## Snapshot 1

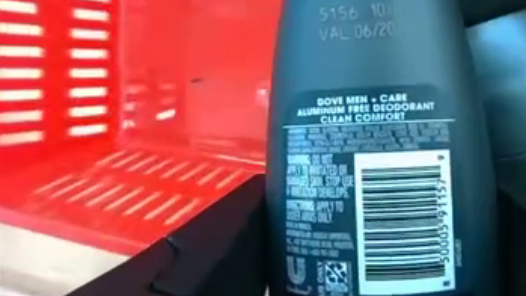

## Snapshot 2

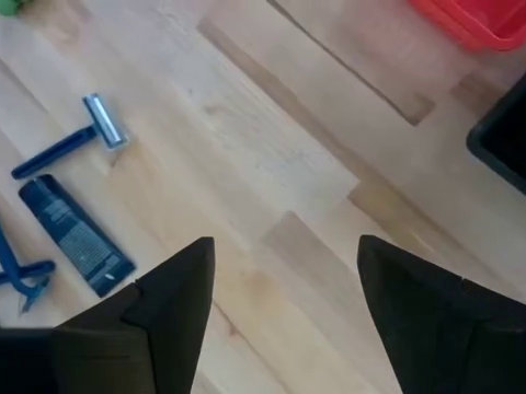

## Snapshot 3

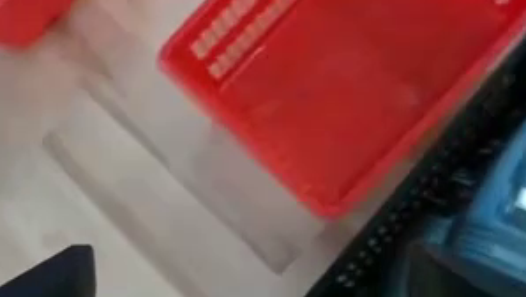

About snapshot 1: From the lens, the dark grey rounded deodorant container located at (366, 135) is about 77 mm away.
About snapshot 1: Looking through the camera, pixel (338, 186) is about 78 mm away.
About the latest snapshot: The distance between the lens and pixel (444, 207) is 245 mm.
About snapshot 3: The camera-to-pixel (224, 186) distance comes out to 305 mm.
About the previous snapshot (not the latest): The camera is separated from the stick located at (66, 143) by 276 mm.
